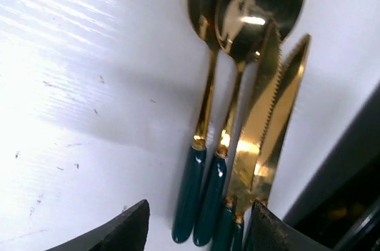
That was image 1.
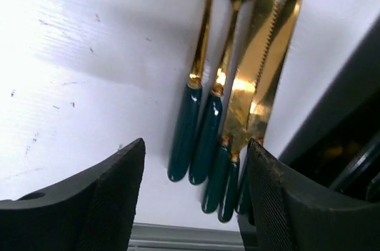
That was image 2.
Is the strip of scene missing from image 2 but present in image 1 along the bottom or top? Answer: top
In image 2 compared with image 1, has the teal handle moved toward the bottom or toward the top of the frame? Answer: toward the top
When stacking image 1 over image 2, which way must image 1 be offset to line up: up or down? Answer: up
